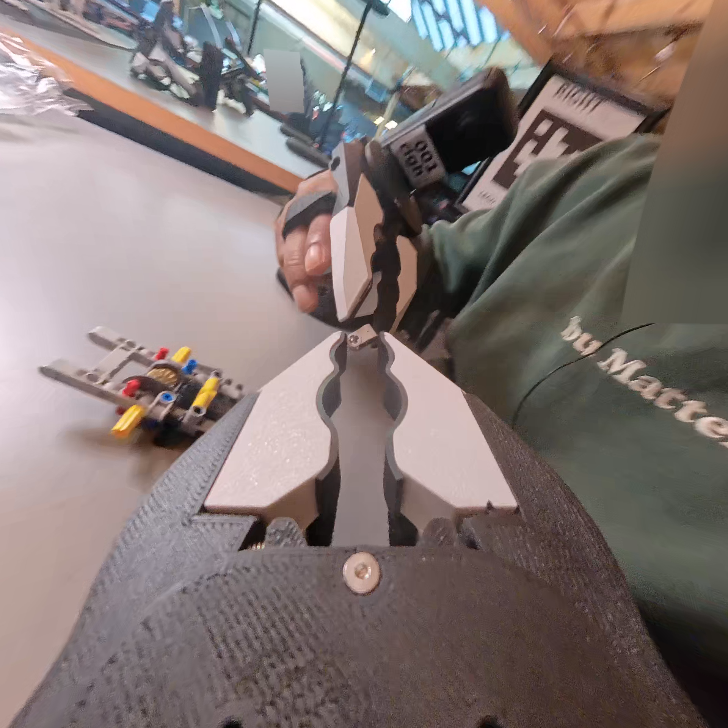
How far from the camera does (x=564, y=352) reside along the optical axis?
244 mm

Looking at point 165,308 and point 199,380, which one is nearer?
point 199,380

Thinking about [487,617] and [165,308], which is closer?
[487,617]

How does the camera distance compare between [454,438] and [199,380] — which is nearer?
[454,438]

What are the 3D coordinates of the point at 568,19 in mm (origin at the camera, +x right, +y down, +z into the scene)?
(2564, -4314, 3821)

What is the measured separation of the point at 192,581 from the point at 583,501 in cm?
22.8

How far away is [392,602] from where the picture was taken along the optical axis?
0.05m

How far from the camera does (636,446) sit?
0.19 metres

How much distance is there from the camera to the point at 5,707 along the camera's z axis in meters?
0.09

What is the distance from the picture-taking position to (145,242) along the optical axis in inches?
11.81

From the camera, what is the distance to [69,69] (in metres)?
0.43

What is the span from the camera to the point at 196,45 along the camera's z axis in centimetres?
70.5

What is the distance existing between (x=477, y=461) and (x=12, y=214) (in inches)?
14.95

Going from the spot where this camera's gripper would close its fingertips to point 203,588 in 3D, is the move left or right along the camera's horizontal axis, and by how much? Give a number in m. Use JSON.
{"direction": "left", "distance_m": 0.025}

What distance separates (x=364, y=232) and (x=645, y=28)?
5516mm

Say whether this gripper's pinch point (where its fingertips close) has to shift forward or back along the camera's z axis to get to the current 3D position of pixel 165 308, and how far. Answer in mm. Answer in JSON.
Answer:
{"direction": "forward", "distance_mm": 91}

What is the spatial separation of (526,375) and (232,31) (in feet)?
18.80

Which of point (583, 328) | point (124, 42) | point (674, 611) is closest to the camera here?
point (674, 611)

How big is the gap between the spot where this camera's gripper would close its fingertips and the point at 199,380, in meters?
0.11

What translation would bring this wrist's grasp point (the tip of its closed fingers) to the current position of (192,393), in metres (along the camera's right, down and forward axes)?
(-0.101, 0.032, 0.027)

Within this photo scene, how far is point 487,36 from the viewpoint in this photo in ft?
15.15

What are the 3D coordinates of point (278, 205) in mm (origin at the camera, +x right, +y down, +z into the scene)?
(-171, -316, 610)

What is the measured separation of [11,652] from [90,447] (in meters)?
0.07

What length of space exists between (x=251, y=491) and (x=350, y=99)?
6.50m

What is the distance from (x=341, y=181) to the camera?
0.572 ft

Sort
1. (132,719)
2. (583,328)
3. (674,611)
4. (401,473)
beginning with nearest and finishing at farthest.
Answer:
(132,719)
(401,473)
(674,611)
(583,328)

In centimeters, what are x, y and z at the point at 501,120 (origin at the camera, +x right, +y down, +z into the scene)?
(8.4, -14.9, 18.7)
